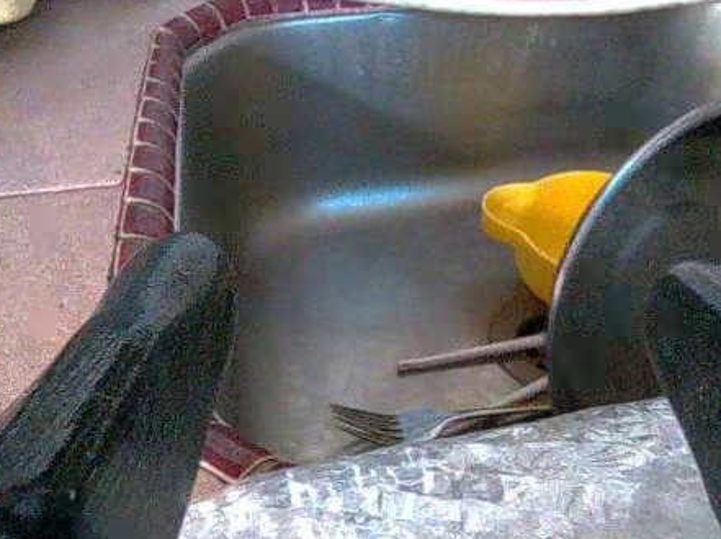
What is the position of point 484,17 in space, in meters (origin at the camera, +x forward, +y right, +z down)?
(0.403, 0.078, -0.158)

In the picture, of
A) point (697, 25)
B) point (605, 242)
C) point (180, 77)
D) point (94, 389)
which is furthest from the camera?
point (697, 25)

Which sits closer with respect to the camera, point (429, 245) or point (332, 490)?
point (332, 490)

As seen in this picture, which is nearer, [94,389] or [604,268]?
[94,389]

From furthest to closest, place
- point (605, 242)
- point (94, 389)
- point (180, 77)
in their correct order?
point (180, 77)
point (605, 242)
point (94, 389)

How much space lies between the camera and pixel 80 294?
7.57 inches

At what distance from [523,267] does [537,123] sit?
0.394 feet

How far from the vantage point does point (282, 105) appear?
1.330ft

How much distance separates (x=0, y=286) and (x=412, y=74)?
0.960 feet

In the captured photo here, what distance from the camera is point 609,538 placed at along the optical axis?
0.097 m

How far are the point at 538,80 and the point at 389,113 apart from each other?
4.12 inches

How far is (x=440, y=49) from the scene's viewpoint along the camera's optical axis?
16.18 inches

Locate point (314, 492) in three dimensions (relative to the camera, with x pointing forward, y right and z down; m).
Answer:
(0.103, -0.007, 0.035)

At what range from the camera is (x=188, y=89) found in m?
0.333

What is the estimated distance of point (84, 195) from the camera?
0.752 feet

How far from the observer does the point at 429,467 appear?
0.106 meters

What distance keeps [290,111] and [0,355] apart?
27.0 cm

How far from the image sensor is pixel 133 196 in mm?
230

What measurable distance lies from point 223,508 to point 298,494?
0.011 meters

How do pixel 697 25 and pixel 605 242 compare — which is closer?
pixel 605 242

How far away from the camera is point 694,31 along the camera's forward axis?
1.402 feet

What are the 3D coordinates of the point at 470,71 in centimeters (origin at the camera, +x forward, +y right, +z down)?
(42.3, 7.1, -13.0)

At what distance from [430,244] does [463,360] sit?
97mm
